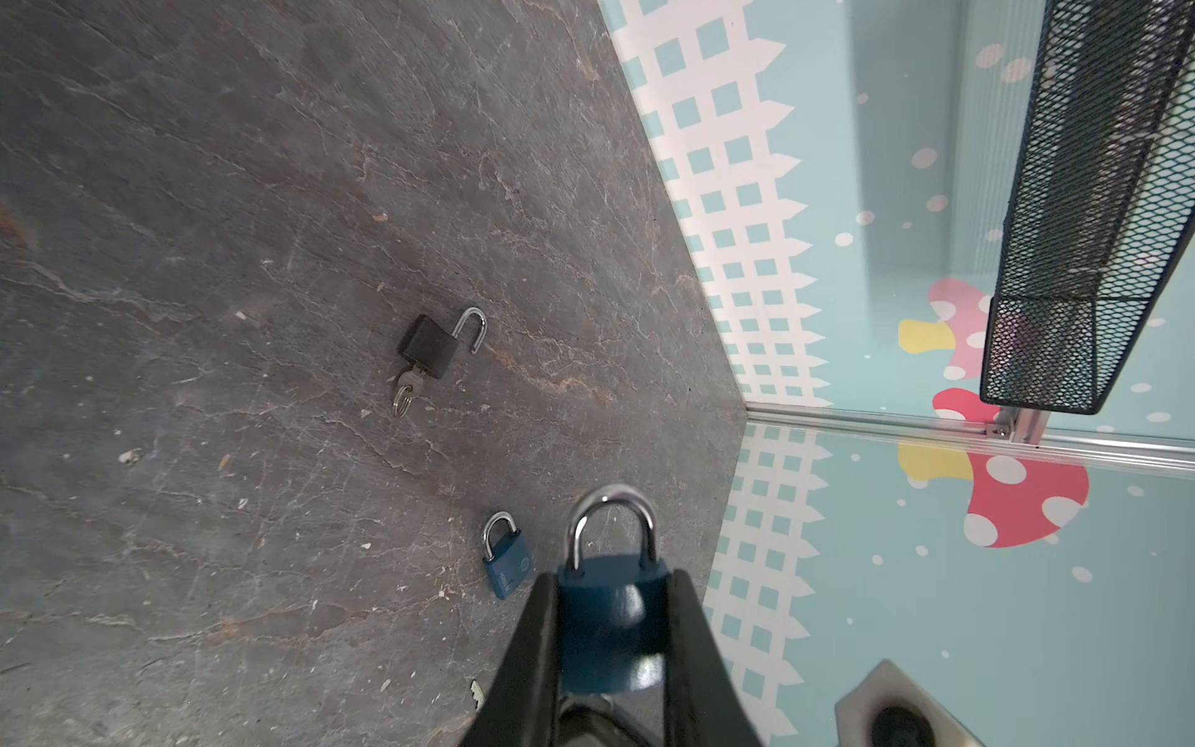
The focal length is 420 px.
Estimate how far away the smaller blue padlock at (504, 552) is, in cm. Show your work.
Physical size ≈ 5.8 cm
Opposite edges: (492, 516), (517, 588)
Size in the image = √((517 − 492)² + (588 − 516)²) = 76 px
Depth = focal length × physical size / size in the image = 420 × 5.8 / 76 = 32.1 cm
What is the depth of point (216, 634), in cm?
20.0
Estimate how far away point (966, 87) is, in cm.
40.1
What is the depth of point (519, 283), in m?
0.350
